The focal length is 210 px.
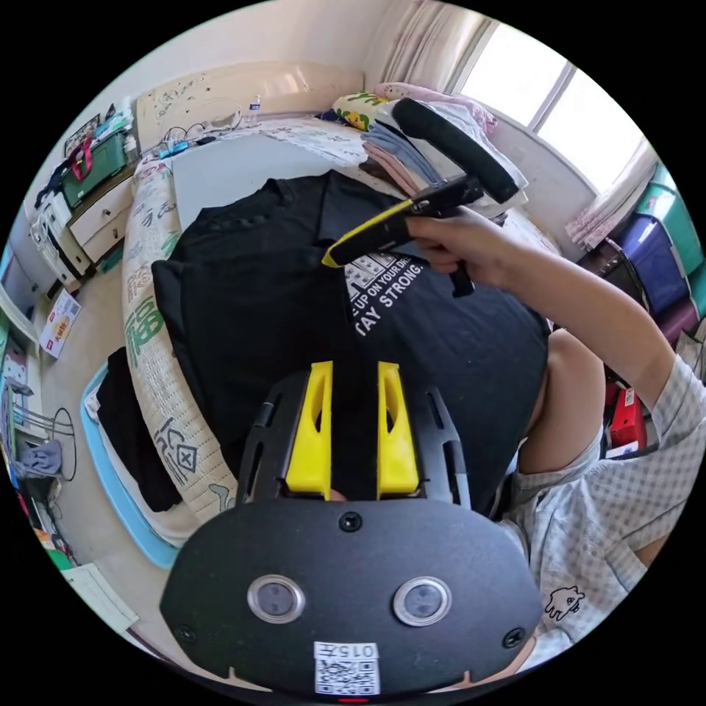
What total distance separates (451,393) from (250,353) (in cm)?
24.0

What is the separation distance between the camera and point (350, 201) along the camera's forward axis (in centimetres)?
35.0

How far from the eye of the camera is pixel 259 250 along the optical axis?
0.262 metres

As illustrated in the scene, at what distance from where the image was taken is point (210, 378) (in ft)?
0.609

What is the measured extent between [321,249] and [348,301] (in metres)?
0.098

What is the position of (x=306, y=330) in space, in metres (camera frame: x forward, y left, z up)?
(0.227, 0.055, 0.033)

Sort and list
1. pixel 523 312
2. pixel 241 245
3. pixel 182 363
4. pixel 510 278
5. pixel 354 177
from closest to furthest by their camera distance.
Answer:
pixel 510 278 < pixel 182 363 < pixel 241 245 < pixel 523 312 < pixel 354 177

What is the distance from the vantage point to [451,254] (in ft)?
0.586

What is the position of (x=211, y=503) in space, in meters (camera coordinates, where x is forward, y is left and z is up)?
(0.159, 0.158, -0.158)

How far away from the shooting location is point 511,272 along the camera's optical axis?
153mm

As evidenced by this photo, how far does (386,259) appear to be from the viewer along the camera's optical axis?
0.305m

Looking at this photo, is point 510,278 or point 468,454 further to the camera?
point 468,454

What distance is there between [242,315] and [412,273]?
0.843 feet

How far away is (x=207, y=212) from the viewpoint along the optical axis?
0.272m

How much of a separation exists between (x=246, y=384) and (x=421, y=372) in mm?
198

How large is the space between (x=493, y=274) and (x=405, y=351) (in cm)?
13.4

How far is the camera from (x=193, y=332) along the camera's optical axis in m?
0.198

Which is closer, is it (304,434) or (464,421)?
(304,434)

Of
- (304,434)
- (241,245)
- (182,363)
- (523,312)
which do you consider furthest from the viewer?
(523,312)

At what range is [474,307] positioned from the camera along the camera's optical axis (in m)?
0.307

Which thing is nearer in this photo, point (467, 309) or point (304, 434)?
point (304, 434)

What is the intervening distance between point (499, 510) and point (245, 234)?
0.855 meters

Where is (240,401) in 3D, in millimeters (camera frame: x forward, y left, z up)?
(183, 114, -41)
